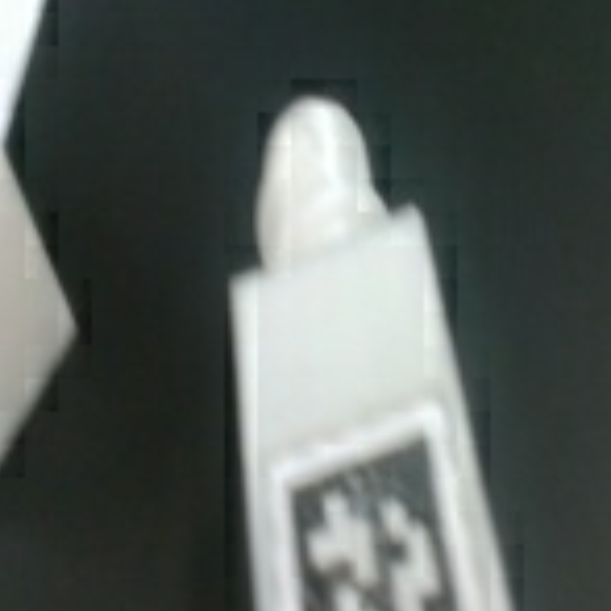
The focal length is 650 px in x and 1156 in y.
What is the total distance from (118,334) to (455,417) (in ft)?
0.276

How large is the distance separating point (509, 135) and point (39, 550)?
0.356ft

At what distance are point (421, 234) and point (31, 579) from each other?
0.082 metres

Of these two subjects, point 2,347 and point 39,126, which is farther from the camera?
point 39,126

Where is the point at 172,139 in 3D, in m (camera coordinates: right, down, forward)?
(-0.032, -0.023, 0.165)

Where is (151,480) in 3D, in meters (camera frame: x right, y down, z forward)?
(-0.030, 0.019, 0.130)

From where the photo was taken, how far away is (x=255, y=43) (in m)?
0.173

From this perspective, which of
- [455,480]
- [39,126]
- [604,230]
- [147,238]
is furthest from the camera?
[39,126]

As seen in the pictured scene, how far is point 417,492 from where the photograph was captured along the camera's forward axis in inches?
3.28

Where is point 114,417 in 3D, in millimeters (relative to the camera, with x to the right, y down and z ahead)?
(-39, 13, 137)

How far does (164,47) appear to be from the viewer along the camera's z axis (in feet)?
0.587

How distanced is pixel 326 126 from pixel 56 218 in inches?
3.00

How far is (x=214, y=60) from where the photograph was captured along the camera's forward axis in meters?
0.174

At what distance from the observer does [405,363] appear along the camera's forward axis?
0.091 m

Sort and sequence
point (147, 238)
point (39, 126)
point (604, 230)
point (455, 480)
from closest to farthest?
point (455, 480), point (604, 230), point (147, 238), point (39, 126)

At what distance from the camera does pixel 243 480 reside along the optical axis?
0.414 ft

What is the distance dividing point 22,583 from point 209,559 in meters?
0.035

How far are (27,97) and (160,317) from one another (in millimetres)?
64

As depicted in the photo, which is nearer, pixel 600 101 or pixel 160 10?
pixel 600 101

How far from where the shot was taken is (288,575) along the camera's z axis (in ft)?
0.273

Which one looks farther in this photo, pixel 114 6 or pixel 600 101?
pixel 114 6

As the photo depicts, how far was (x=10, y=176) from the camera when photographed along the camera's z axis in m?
0.127

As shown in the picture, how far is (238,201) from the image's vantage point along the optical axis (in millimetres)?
153
